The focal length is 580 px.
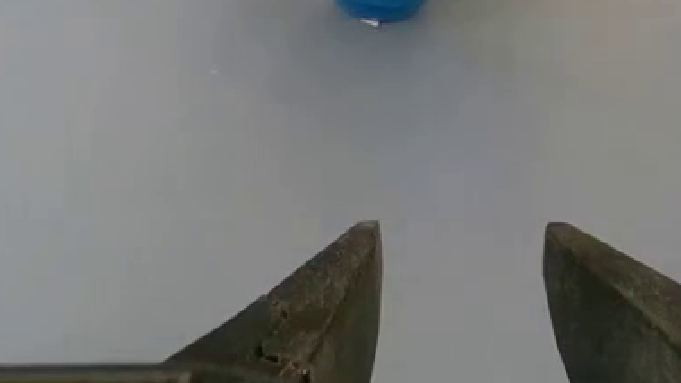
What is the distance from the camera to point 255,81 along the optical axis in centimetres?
28.5

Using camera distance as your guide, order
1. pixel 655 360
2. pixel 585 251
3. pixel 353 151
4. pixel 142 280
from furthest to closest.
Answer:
pixel 353 151
pixel 142 280
pixel 585 251
pixel 655 360

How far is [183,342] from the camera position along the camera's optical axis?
0.812 feet

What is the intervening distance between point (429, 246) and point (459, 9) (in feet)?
0.443

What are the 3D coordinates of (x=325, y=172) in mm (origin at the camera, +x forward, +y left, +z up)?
(273, 6, 9)

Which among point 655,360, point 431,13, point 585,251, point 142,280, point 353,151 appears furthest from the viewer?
point 431,13

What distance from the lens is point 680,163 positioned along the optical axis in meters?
0.289

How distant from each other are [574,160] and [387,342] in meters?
0.131

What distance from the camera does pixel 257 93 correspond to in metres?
0.283

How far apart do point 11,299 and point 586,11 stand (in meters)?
0.316

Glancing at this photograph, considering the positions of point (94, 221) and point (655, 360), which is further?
point (94, 221)

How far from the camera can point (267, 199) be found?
0.877 feet

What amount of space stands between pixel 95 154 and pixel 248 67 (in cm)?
7.9

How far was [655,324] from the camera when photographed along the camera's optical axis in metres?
0.065

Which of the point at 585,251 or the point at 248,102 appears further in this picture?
the point at 248,102

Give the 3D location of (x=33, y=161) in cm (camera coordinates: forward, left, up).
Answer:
(26.6, 13.1, 1.3)

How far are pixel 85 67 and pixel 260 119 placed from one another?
0.084m

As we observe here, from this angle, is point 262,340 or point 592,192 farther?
point 592,192

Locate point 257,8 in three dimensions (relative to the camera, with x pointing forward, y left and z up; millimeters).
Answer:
(299, 42, 95)

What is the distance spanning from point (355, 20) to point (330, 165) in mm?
83

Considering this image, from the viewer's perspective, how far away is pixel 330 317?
0.070 meters

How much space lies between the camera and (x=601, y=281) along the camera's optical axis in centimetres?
7.7

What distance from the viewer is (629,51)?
0.310 meters
